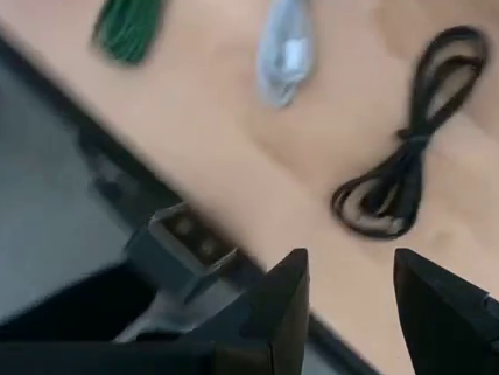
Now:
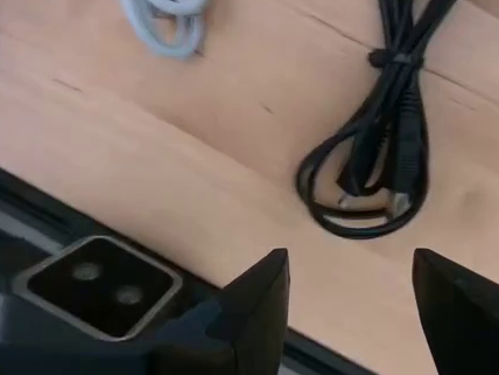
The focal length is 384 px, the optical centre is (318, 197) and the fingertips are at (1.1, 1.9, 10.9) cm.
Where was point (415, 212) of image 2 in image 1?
[405, 232]
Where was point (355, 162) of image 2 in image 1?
[372, 196]
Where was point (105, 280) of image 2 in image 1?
[194, 234]
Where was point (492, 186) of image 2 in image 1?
[458, 232]
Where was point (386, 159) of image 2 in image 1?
[393, 198]
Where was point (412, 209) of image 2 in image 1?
[403, 230]
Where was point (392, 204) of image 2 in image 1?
[391, 227]
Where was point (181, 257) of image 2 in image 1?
[236, 235]
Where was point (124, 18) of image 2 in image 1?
[253, 74]
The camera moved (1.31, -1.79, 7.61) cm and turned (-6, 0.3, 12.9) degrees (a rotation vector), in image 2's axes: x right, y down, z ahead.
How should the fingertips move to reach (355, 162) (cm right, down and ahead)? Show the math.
In image 1: (372, 196)
Lens distortion: small, but there's too little parallax to triangulate reliably
Depth by eye ≈ 14.3 cm
Right of the camera = (x - centre x) * depth / focal length = (355 - 318) * 14.3 / 384 = 1.4 cm
Down from the camera = (y - centre y) * depth / focal length = (162 - 197) * 14.3 / 384 = -1.3 cm
From the fingertips = (right, down, depth) - fingertips = (1.4, -1.3, 14.3) - (1.1, 1.9, 10.9) = (0.3, -3.2, 3.4) cm
Would the fingertips close on that exact spot? no
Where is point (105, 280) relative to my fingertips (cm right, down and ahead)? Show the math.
In image 1: (194, 234)
Lens distortion: small
Without the rotation = (194, 234) rotated by (6, -0.3, -12.9) degrees = (200, 221)
Disparity in x = 200 - 105 = 95 px
Pixels from centre = 200 - 318 = -118 px
Depth = (focal length * move right - pixels from centre * move ahead) / disparity = (384 * 1.31 - (-118) * 7.61) / 95 = (503.04 - (-897.98)) / 95 = 1401.02 / 95 = 14.7 cm
Right of the camera = (x - centre x) * depth / focal length = (105 - 318) * 14.7 / 384 = -8.2 cm
Down from the camera = (y - centre y) * depth / focal length = (280 - 197) * 14.7 / 384 = 3.2 cm
From the fingertips = (right, down, depth) - fingertips = (-8.2, 3.2, 14.7) - (1.1, 1.9, 10.9) = (-9.3, 1.3, 3.8) cm
Would the fingertips close on that exact spot? no
